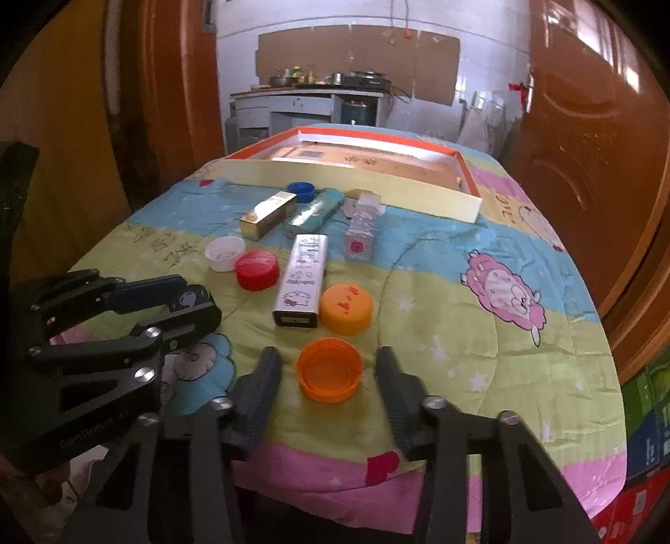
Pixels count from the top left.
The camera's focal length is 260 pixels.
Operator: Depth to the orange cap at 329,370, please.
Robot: approximately 120 mm
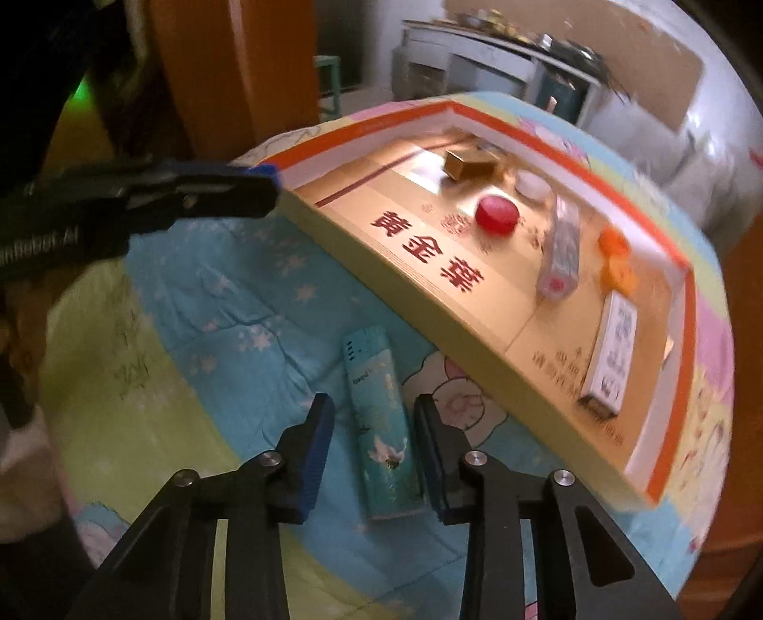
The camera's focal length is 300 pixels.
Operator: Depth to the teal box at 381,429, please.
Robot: approximately 111 mm
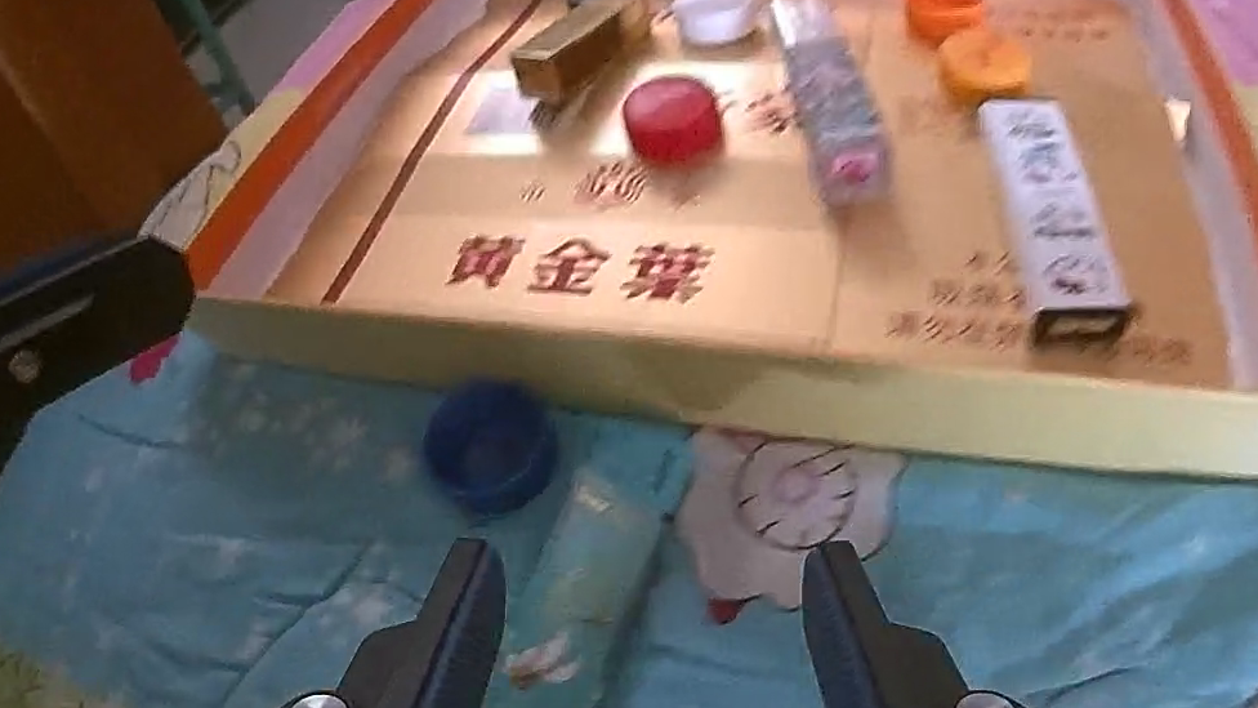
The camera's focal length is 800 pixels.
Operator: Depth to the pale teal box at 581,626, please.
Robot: approximately 148 mm
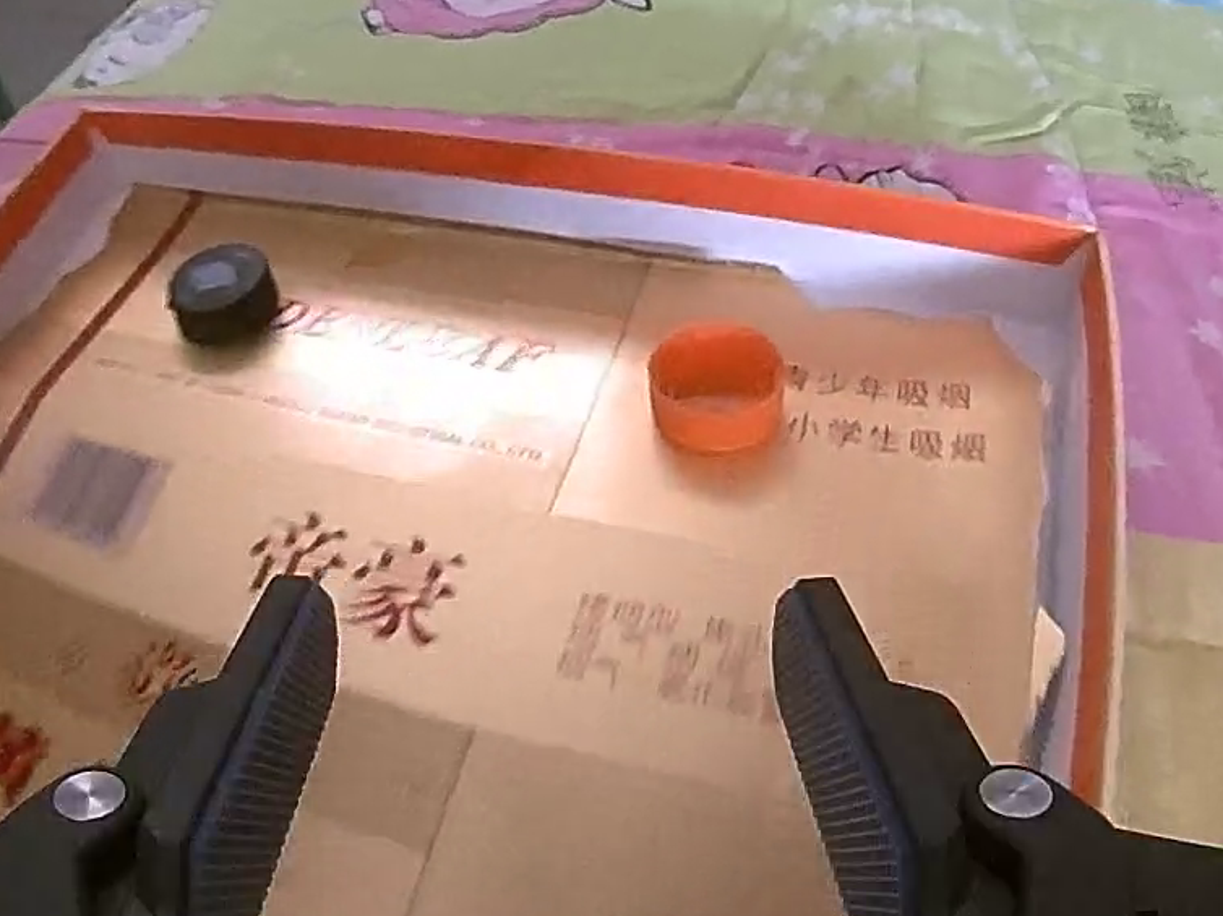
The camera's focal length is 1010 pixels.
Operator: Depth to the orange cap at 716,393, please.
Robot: approximately 223 mm
